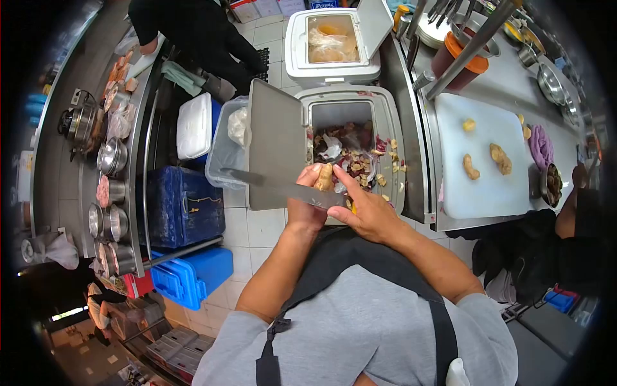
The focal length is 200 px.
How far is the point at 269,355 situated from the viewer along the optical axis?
0.537 ft

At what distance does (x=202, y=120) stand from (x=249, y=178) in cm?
114.4

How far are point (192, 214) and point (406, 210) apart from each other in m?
1.14

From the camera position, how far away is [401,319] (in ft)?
0.59

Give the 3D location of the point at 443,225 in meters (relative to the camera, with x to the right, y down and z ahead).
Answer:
(0.349, 0.075, 0.445)

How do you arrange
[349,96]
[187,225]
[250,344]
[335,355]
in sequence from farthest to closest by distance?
[187,225] > [349,96] > [250,344] > [335,355]

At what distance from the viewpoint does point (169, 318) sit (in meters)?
1.55

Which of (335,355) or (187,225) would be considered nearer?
(335,355)

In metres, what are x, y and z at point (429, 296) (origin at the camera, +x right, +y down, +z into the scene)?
(0.162, 0.138, 0.216)

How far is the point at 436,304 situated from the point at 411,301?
4.1cm

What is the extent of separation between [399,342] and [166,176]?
1242 millimetres

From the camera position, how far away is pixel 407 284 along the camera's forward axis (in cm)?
24.2

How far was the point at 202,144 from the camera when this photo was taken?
3.590 ft

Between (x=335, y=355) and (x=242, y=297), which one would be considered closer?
(x=335, y=355)

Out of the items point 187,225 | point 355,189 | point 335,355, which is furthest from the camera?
point 187,225

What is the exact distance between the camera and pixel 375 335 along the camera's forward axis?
16.9 cm

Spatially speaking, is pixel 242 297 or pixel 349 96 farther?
pixel 349 96

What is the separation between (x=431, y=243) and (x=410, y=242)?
1.86 inches

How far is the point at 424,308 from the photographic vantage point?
0.19 metres

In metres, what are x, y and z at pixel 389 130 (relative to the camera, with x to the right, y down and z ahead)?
(0.259, -0.229, 0.613)

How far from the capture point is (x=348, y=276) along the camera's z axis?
26.9cm

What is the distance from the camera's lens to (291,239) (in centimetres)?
35.0

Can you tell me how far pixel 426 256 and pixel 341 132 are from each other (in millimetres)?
767
